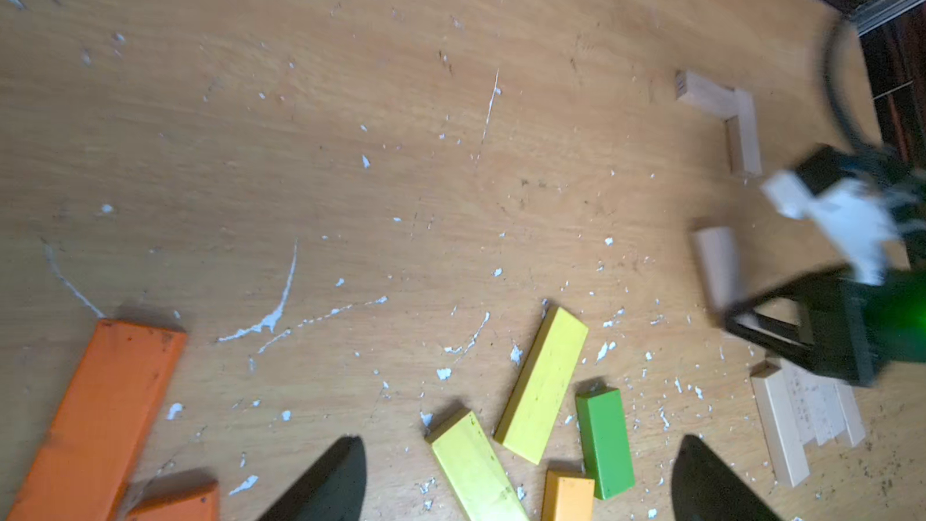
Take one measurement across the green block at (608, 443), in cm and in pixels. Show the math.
True size ≈ 3.3 cm
Edges: (582, 448), (628, 440)
Size in pixels = √((628 − 582)² + (448 − 440)²) = 47 px
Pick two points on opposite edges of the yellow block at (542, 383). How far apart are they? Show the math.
True size ≈ 3.2 cm
Edges: (520, 374), (565, 393)
Size in pixels = √((565 − 520)² + (393 − 374)²) = 49 px
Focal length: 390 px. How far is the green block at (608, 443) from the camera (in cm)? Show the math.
Depth = focal length × true size / size in pixels = 390 × 3.3 / 47 = 27.4 cm
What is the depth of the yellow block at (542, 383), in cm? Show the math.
Depth = focal length × true size / size in pixels = 390 × 3.2 / 49 = 25.5 cm
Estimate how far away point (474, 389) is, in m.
0.25
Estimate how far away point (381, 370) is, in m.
0.22
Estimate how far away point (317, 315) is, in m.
0.21
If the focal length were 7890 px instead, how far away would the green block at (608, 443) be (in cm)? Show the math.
Depth = focal length × true size / size in pixels = 7890 × 3.3 / 47 = 554.0 cm
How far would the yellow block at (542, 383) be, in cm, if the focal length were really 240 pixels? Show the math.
Depth = focal length × true size / size in pixels = 240 × 3.2 / 49 = 15.7 cm
